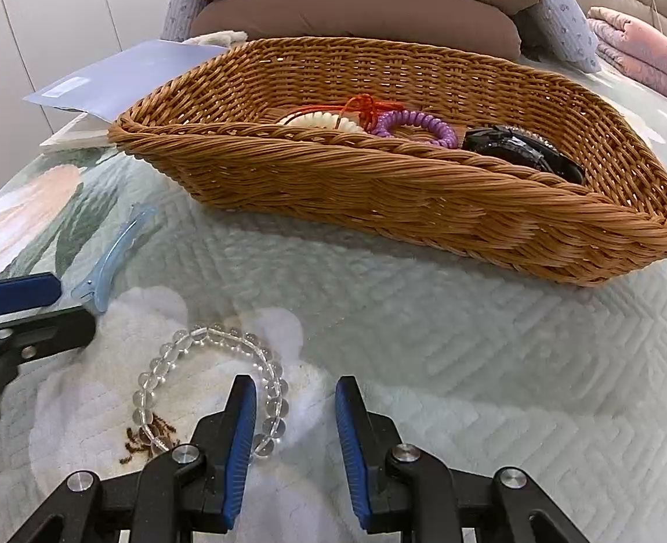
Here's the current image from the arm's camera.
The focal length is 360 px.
please estimate depth for the spot at [501, 199]
Report lengths in inches. Digits only.
Answer:
4.1
What's the distance to the spot at [275, 414] from the camera position (inches)? Digits only.
Answer:
4.6
Estimate how far from the lens the spot at [86, 365] is. Report lengths in inches. Digits only.
Answer:
5.0
For the spot at [237, 154] and the spot at [219, 192], which is farther from the camera?
Answer:
spot at [219, 192]
What's the depth of the spot at [384, 43] in this frame (inches)? Digits only.
Answer:
9.0
In this picture, how far from the camera is the spot at [281, 197] (inches)? Digits only.
Answer:
6.5
